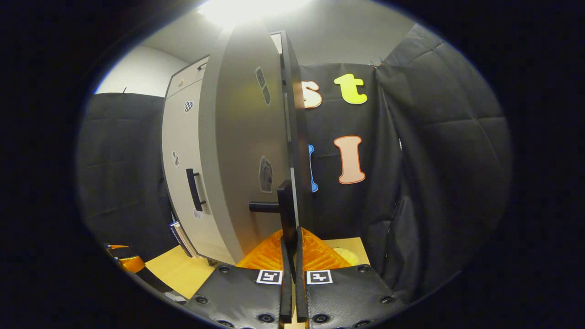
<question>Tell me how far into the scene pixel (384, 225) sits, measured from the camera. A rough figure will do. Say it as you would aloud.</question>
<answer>Eighty centimetres</answer>
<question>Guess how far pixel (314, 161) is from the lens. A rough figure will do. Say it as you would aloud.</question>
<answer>Eighty-seven centimetres</answer>
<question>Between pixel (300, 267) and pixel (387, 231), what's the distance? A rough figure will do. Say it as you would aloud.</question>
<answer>One hundred six centimetres</answer>
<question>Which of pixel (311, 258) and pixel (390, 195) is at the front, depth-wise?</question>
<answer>Pixel (311, 258)</answer>
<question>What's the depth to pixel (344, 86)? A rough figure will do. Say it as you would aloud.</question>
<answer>Seventy-nine centimetres</answer>
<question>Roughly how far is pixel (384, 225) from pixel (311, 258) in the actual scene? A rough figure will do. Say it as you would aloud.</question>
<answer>One hundred two centimetres</answer>
